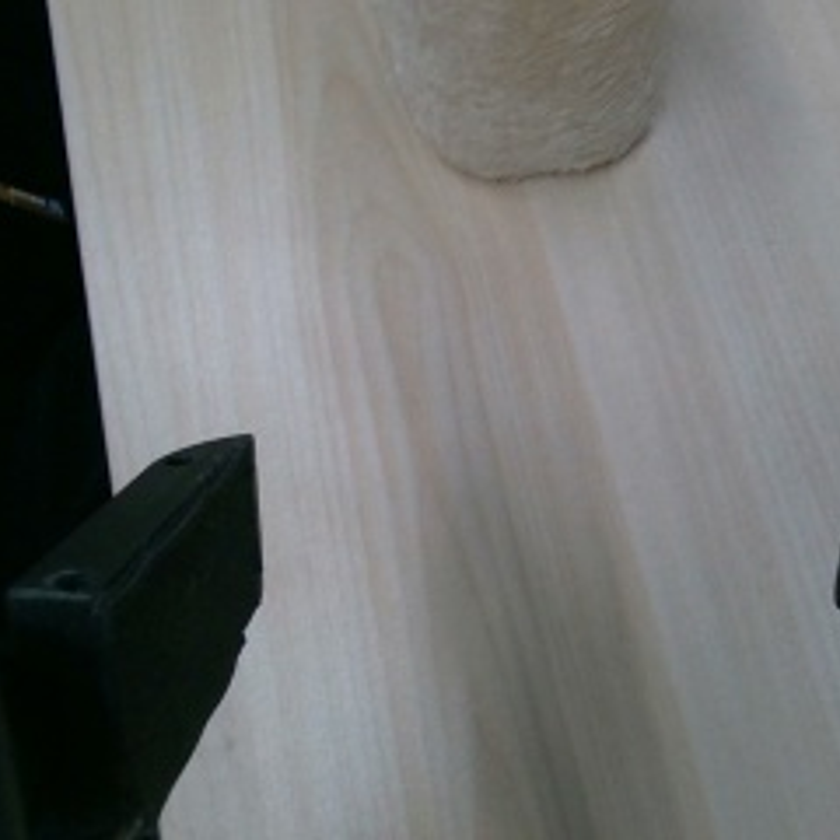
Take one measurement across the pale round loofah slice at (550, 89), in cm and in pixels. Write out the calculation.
True span: about 5.6 cm
Edges: (400, 89), (656, 89)
Span in pixels = 656 - 400 = 256 px
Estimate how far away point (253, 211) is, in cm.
17.9
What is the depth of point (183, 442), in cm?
16.7
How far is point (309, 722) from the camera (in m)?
0.153
